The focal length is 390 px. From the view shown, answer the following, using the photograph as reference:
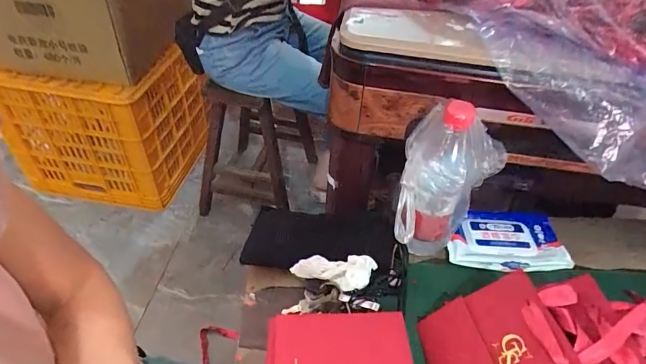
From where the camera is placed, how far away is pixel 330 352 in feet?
1.305

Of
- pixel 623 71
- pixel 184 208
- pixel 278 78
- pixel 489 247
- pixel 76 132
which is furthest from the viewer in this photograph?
pixel 184 208

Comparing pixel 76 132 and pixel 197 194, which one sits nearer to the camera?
pixel 76 132

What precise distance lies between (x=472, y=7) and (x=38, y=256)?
19.80 inches

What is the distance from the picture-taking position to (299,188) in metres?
1.300

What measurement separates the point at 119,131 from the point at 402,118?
33.46 inches

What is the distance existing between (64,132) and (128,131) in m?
0.182

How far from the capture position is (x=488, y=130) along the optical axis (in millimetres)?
458

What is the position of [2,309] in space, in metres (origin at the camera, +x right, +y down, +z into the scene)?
(-0.214, 0.085, 0.262)

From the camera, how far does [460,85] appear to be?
1.394 ft

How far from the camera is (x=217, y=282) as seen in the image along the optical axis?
1.018m

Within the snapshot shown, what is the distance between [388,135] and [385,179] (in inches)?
4.64

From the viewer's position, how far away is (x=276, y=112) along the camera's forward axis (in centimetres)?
123.8

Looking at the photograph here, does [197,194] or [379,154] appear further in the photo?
[197,194]

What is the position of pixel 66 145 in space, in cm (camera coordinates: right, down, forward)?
(-70.2, -10.1, 107.3)

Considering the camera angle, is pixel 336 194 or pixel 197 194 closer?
pixel 336 194

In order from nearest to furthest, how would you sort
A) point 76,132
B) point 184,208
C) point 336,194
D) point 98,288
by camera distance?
point 98,288
point 336,194
point 76,132
point 184,208

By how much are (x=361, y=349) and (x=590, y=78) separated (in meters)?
0.367

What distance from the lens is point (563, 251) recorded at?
0.538m

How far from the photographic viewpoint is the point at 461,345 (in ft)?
1.366

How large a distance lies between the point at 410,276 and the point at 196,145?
915 mm

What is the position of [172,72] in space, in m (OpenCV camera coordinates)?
(-0.457, -0.333, 1.191)

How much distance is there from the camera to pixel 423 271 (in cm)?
52.7
